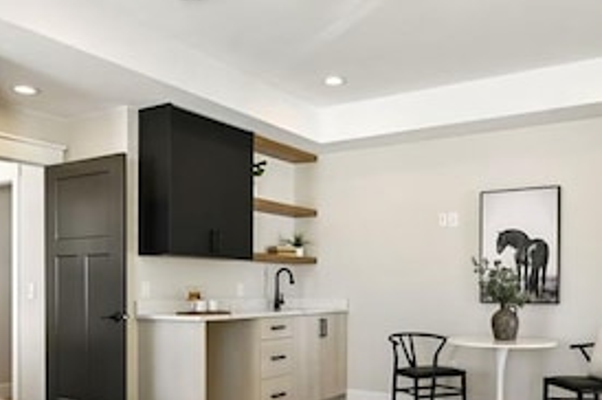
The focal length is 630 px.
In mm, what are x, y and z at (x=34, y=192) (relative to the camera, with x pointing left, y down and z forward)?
(2185, -27, 5262)

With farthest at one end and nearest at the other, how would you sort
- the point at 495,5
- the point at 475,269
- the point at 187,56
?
the point at 475,269 > the point at 187,56 > the point at 495,5

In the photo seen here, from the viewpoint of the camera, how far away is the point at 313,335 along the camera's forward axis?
17.2ft

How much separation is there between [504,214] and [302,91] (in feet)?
6.29

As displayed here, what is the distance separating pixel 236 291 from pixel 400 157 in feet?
6.23

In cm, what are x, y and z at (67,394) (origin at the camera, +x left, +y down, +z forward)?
(177, 149, 463)

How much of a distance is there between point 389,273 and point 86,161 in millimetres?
2712

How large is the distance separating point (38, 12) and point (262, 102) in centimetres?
194

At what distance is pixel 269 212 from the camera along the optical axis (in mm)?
5842

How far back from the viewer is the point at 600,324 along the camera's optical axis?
4618 millimetres

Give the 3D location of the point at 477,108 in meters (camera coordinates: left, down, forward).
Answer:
(-1.36, -0.67, 4.95)

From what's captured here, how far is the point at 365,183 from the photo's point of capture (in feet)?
19.3

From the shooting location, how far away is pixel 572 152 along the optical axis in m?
4.91

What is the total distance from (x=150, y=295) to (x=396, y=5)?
267cm

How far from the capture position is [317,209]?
6123 mm

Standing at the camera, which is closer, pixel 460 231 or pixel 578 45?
pixel 578 45

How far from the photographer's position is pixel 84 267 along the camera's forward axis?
4.67m

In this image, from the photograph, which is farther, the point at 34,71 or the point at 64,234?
the point at 64,234

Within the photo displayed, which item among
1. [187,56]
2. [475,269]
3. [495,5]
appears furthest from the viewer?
[475,269]

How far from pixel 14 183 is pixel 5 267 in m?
1.50

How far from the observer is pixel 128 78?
4.06 m

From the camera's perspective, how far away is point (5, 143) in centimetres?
474

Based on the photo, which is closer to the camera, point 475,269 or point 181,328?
point 181,328
